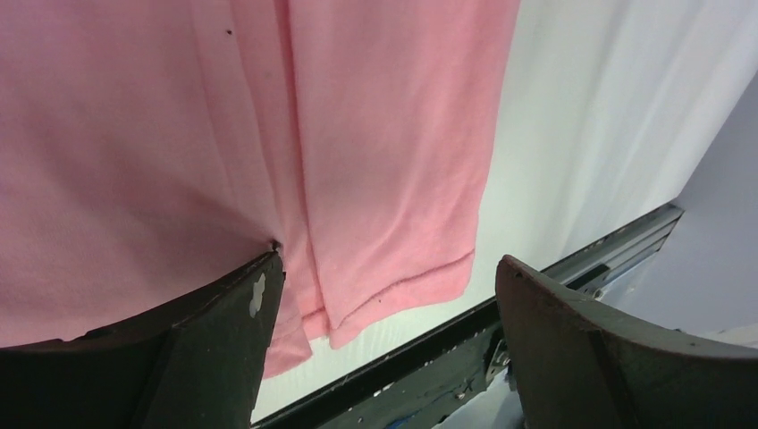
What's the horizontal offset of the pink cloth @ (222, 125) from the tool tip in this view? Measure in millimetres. Left 48 mm
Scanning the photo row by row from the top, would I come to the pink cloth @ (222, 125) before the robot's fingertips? Yes
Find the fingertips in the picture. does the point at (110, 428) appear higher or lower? Lower
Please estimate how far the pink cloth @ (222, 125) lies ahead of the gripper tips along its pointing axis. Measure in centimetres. 1.1 cm
